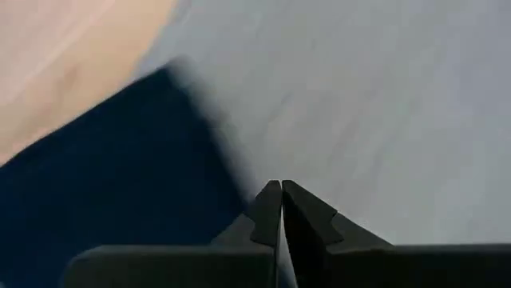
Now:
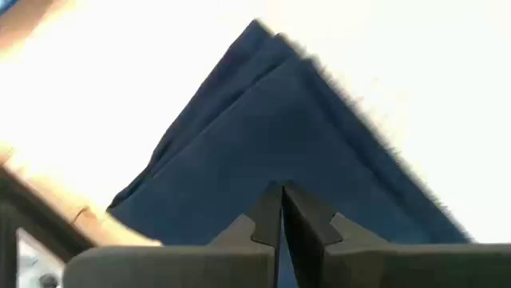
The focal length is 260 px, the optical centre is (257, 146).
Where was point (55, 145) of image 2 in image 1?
out of view
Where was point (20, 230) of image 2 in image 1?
out of view
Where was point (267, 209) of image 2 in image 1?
on the gripper
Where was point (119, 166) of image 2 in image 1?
out of view
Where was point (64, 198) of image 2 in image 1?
out of view
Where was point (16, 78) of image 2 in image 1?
out of view
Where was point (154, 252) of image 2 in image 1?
on the gripper
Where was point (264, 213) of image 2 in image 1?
on the gripper
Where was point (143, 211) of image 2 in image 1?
out of view
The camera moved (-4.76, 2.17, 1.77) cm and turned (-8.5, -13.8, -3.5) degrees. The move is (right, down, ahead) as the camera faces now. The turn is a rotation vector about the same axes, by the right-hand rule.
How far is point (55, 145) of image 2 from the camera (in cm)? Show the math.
Same point in image 1: out of view, so can't triangulate
Depth: about 14.5 cm
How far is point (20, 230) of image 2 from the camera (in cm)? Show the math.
Same point in image 1: out of view, so can't triangulate
Depth: about 14.8 cm
